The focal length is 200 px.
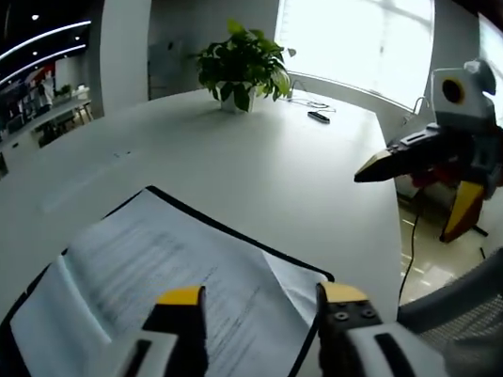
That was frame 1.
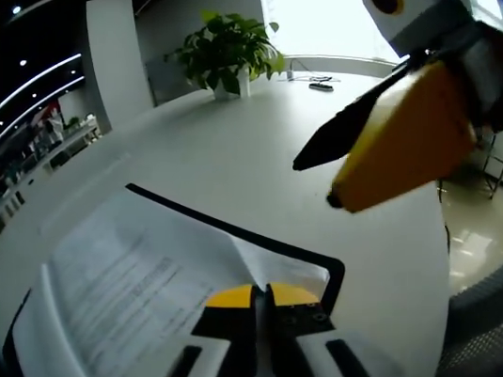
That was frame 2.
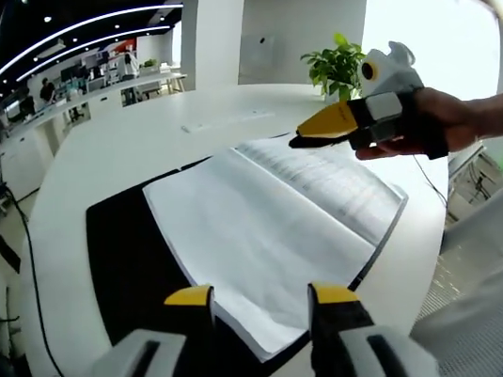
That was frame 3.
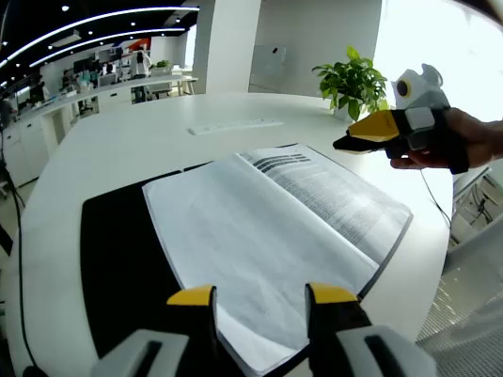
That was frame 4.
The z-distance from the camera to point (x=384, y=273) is 18 cm.
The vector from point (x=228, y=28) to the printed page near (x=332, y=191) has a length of 293 cm.
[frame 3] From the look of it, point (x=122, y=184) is 30 cm from the camera.
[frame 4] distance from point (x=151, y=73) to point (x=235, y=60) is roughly 220 cm
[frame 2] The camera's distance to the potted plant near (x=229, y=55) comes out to 49 cm.
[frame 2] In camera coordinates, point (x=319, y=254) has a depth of 14 cm.
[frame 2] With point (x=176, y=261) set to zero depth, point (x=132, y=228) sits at 4 cm.
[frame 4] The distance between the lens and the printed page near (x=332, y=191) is 30 cm.
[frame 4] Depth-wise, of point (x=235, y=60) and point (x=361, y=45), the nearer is point (x=361, y=45).
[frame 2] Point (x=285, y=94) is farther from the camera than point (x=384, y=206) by 46 cm.
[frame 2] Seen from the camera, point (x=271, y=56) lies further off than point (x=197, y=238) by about 44 cm.
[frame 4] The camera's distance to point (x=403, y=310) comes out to 14 cm.
